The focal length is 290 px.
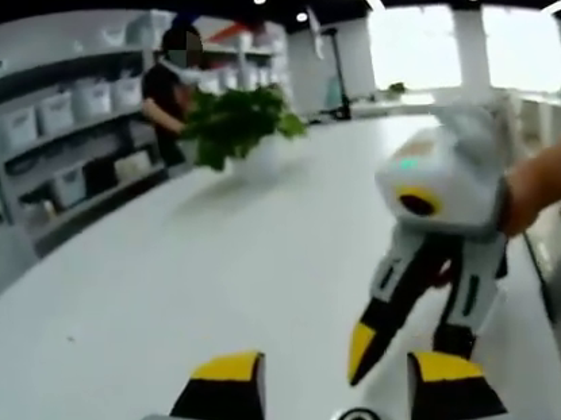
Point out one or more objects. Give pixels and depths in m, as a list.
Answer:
- potted plant [241, 124]: 0.722 m

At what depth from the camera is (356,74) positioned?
4604 millimetres

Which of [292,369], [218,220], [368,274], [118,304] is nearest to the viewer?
[292,369]

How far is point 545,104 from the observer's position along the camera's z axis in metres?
2.624

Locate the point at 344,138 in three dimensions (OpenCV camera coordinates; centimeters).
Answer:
(28.0, -32.6, 125.2)

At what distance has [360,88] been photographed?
15.253 feet

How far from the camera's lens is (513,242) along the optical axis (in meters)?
0.293

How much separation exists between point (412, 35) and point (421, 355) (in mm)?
5316

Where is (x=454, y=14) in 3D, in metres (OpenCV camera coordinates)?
(2.761, -3.436, 3.388)

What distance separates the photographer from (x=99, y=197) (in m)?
1.824

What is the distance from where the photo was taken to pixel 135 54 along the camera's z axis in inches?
78.64

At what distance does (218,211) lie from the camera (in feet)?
2.215

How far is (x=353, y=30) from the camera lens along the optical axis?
434.6 cm

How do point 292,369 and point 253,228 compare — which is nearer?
point 292,369

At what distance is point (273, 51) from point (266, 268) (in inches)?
165.22

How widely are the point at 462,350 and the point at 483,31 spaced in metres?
5.439

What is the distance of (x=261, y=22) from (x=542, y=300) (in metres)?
4.798

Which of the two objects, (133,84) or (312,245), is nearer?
(312,245)
